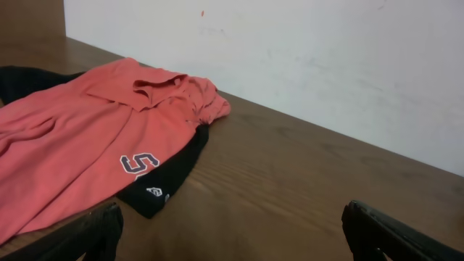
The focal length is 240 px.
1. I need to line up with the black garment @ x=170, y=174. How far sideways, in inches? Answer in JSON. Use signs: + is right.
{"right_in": -3.4}
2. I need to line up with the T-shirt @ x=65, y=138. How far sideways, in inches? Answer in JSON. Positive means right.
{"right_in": -8.1}
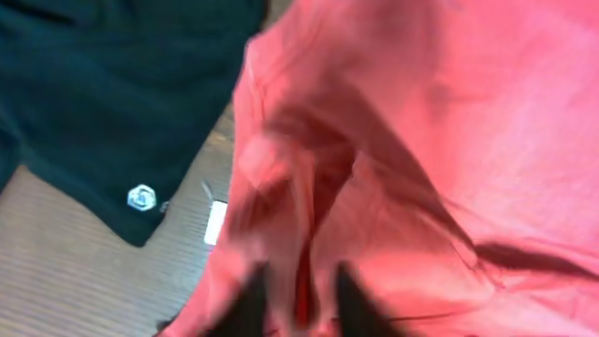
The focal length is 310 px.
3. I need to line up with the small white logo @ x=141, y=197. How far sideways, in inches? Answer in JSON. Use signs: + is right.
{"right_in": -4.4}
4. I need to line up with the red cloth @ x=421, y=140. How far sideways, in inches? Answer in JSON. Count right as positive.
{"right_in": 3.1}
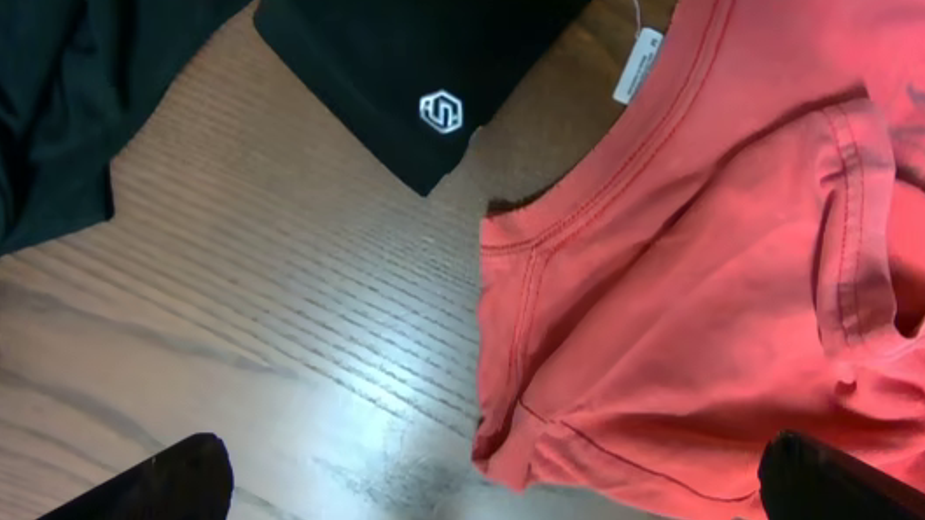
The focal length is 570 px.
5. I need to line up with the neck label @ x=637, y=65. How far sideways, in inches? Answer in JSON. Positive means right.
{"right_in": 2.4}
